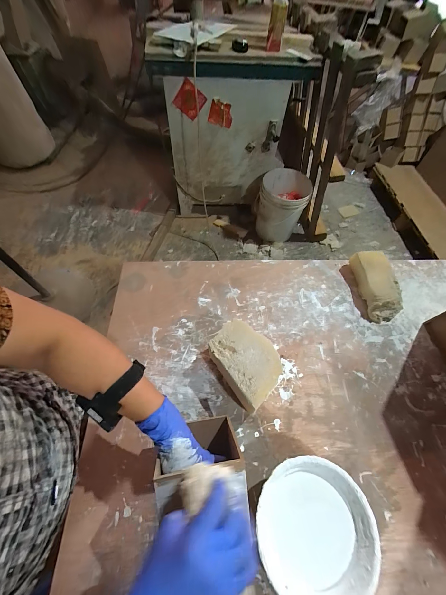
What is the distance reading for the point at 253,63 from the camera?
1.099 meters

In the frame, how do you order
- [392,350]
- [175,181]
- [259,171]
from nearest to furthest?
[392,350] → [259,171] → [175,181]

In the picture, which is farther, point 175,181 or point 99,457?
point 175,181

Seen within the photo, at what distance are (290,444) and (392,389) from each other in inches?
9.89

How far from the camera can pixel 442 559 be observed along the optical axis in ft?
1.216

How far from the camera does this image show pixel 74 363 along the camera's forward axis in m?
0.291

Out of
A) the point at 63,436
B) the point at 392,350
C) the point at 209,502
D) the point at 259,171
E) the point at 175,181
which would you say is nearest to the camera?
the point at 209,502

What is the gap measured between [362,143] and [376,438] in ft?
6.967

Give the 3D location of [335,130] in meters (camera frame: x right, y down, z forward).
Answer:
(0.526, -0.776, 1.094)

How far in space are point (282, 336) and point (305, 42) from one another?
1.537m

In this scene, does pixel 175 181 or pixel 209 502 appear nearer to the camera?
pixel 209 502

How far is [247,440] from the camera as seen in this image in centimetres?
43.5

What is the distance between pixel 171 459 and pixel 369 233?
6.393 ft

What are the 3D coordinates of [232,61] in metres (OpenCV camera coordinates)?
(0.042, -1.078, 1.075)

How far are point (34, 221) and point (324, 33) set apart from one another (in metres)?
1.958

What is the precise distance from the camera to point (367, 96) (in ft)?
5.932

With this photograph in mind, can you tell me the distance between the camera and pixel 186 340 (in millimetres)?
522

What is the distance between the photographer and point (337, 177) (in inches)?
49.22

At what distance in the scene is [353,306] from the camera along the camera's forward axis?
0.590 meters

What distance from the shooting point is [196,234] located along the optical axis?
5.426ft

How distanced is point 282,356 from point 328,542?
289 millimetres

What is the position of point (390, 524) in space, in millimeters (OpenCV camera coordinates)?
(279, 377, 390)

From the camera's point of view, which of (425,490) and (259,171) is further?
(259,171)
